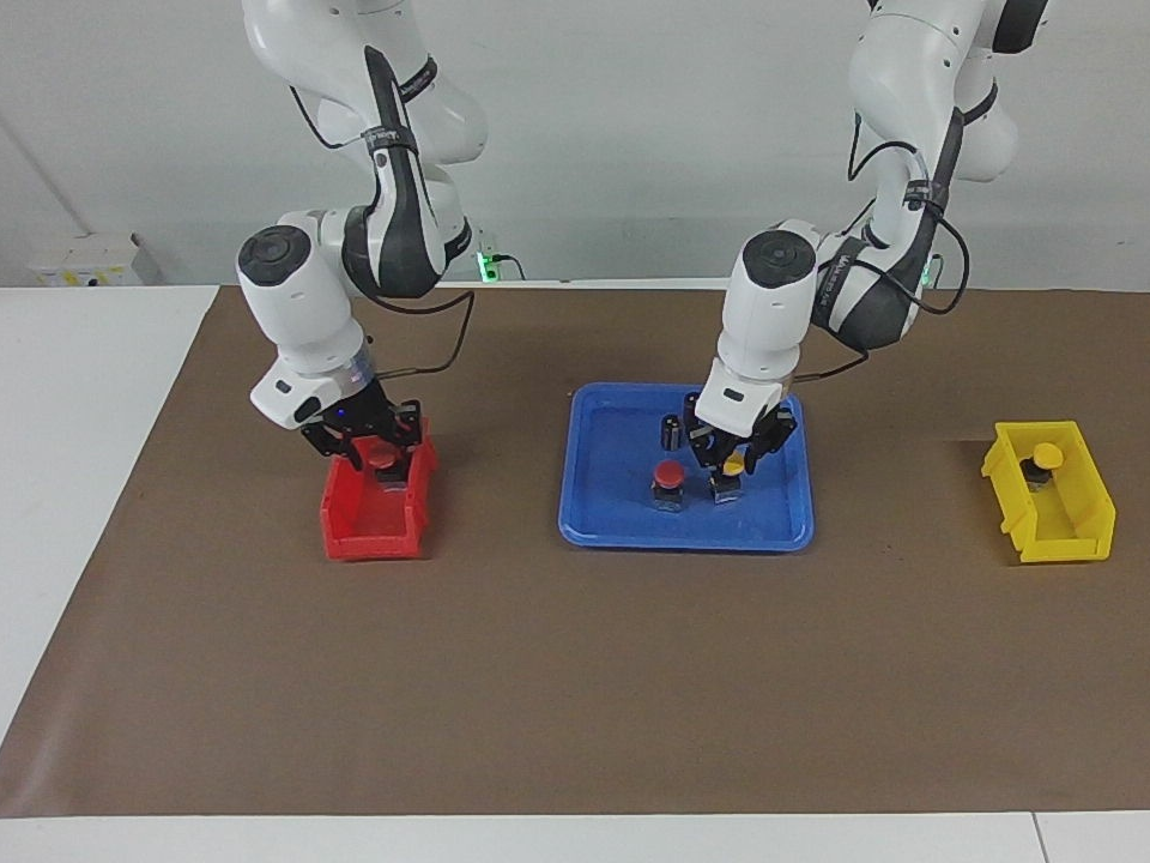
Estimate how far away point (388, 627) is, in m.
0.900
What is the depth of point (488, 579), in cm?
93.9
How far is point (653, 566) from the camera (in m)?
0.950
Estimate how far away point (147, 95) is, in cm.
157.0
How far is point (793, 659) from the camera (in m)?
0.885
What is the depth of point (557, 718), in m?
0.842
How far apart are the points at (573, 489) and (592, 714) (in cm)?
29.1
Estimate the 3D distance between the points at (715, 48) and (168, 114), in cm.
119.9
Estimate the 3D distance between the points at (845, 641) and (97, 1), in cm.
178.4
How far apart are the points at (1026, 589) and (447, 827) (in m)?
0.742
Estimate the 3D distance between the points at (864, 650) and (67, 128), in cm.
196.0
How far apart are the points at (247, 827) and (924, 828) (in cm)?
71.1
